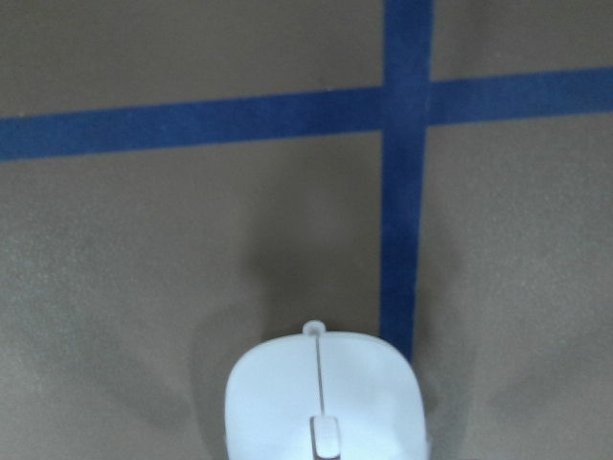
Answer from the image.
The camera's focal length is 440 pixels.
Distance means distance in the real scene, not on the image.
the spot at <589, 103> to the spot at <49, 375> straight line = 6.6 inches
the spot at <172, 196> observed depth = 4.3 inches
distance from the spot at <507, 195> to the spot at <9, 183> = 4.8 inches
